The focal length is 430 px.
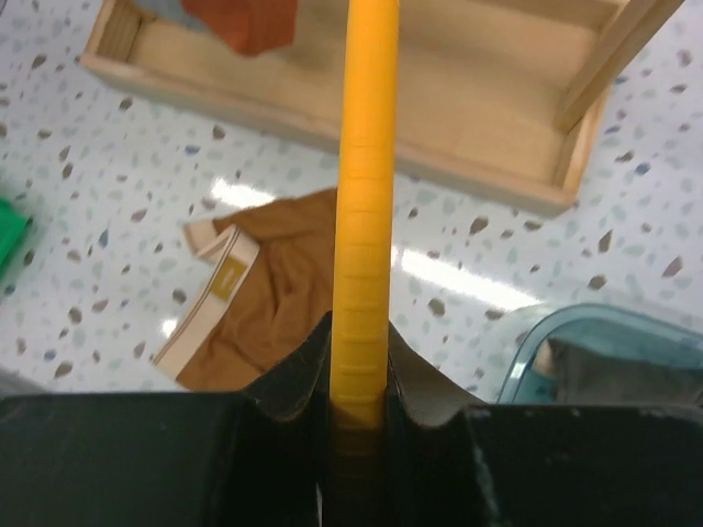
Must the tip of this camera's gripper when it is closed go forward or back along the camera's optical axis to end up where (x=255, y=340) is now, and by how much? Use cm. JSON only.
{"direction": "forward", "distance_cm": 33.0}

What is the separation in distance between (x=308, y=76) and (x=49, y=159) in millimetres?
347

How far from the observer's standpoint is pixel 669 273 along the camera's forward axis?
1.507 ft

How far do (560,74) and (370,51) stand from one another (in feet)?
1.615

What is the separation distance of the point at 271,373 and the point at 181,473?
0.204 ft

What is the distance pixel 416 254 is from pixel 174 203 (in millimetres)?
299

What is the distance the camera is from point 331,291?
1.581 feet

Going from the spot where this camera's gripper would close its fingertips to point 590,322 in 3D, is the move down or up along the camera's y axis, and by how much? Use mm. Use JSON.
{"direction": "down", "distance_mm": 32}

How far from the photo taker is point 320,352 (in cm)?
10.4

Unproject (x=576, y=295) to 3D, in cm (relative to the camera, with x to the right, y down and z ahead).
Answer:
(23.5, 2.8, 46.7)

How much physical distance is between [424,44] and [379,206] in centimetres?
49.2

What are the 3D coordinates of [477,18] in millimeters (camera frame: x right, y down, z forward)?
(136, -294, 498)

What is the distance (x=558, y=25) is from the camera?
1.600 ft

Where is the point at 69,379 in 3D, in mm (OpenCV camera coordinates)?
(-352, 132, 517)

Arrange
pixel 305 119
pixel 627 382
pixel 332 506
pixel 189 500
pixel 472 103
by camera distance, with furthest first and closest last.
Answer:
pixel 472 103 → pixel 305 119 → pixel 627 382 → pixel 332 506 → pixel 189 500

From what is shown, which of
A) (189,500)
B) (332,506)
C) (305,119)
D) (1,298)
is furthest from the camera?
(1,298)

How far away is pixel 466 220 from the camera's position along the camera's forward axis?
48.6 centimetres

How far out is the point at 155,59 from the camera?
21.09 inches

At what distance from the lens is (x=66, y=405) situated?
34 millimetres

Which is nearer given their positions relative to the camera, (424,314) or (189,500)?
(189,500)

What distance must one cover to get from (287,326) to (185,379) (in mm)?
145

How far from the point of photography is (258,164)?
1.693 ft

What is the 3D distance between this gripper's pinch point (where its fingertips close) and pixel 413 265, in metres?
0.345

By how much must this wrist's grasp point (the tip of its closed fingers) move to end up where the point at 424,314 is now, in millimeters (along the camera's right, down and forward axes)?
(73, 31, 333)

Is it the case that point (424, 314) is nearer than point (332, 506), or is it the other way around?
point (332, 506)

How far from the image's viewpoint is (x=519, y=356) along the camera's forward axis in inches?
15.56

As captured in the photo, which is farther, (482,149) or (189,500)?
(482,149)
